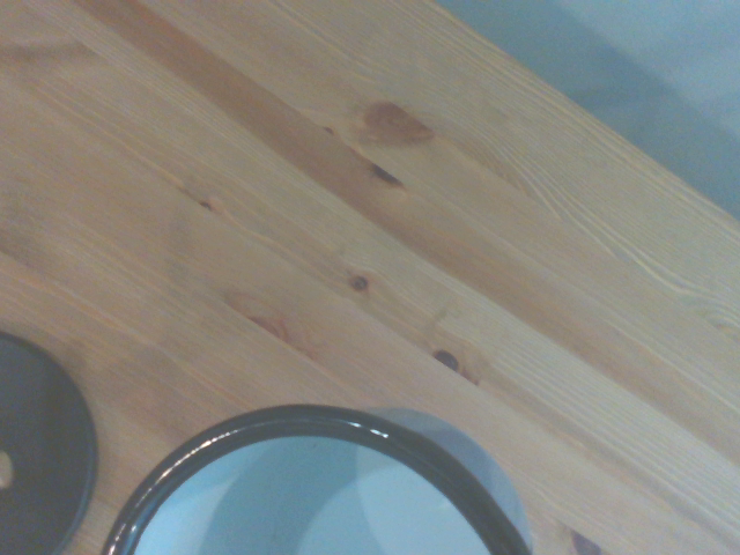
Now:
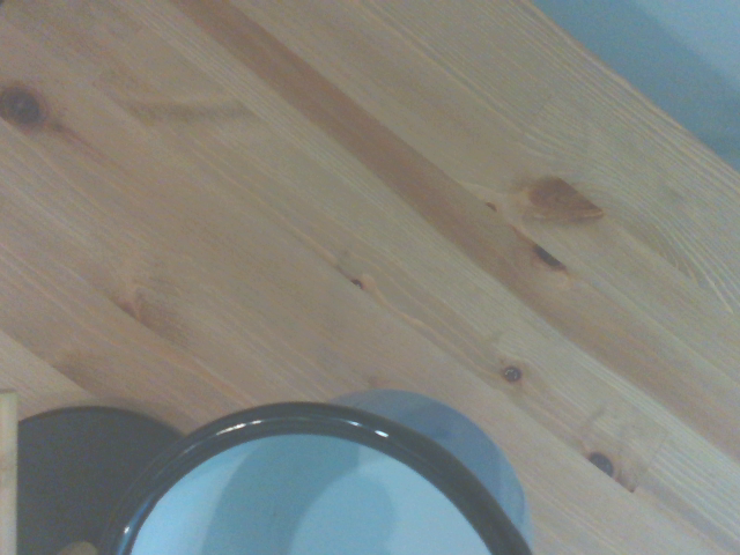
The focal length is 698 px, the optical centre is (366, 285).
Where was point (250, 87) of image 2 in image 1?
[88, 28]
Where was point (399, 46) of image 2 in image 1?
out of view
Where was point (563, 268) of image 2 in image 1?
[400, 185]
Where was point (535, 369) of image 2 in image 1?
[380, 277]
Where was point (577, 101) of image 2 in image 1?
[405, 33]
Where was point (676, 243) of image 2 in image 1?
[504, 158]
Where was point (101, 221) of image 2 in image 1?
out of view
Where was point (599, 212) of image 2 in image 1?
[430, 132]
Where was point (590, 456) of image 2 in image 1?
[436, 354]
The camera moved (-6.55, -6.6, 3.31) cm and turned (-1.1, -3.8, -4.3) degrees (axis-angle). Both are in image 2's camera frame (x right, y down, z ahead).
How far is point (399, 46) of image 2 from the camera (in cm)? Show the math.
Same point in image 1: out of view, so can't triangulate
Depth ≈ 45.6 cm
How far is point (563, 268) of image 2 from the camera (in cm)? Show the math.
Same point in image 1: (400, 185)
Lens distortion: small
Corrected for the turn = (400, 185) rotated by (1.1, 3.8, 4.3) degrees = (455, 175)
Shift in x = 455 − 563 = -108 px
Pixels from centre = 455 − 366 = 89 px
Depth = (focal length × move right − pixels from centre × move ahead) / shift = (698 × (-6.55) − 89 × 3.31) / (-108) = (-4571.9 − 294.59) / (-108) = -4866.49 / (-108) = 45.1 cm
